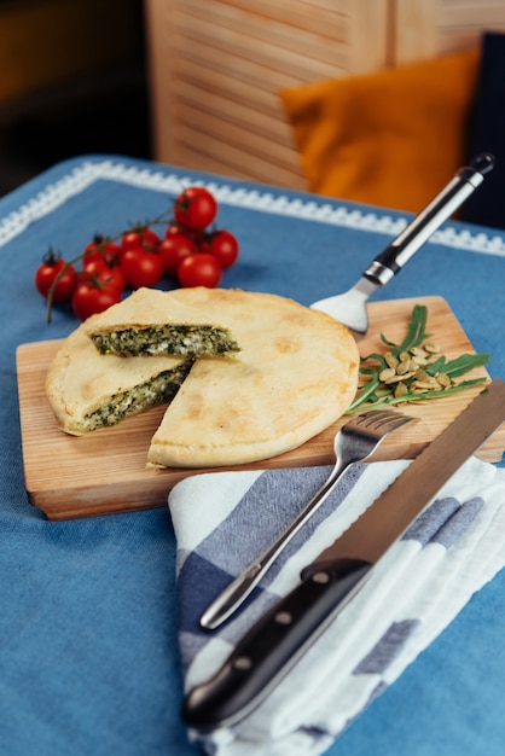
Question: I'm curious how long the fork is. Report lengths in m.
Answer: Around 0.197 metres

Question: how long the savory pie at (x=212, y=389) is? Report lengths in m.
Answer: Around 0.226 metres

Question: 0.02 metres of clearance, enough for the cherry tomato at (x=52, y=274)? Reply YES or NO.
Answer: NO

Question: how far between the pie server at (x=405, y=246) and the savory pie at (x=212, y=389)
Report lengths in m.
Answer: Around 0.238 metres

